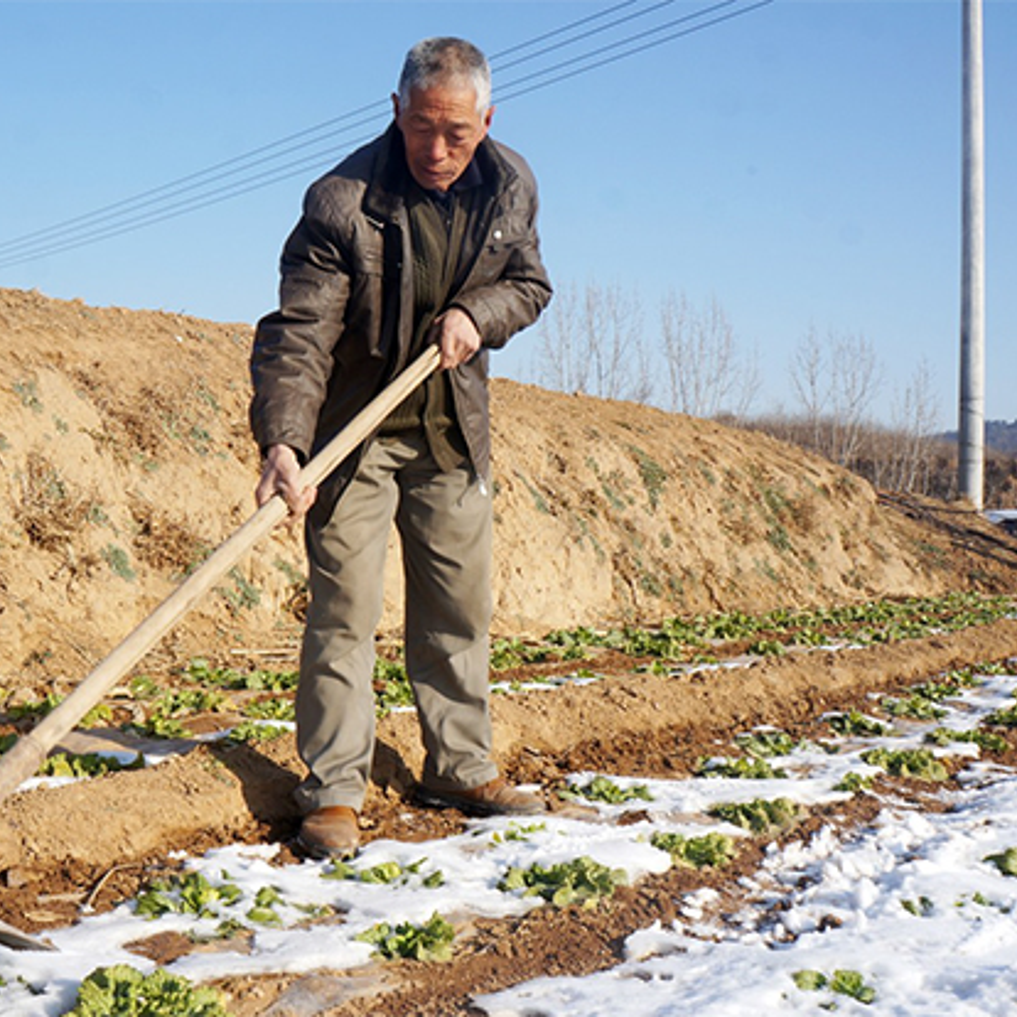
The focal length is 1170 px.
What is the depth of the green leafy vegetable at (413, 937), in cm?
294.7
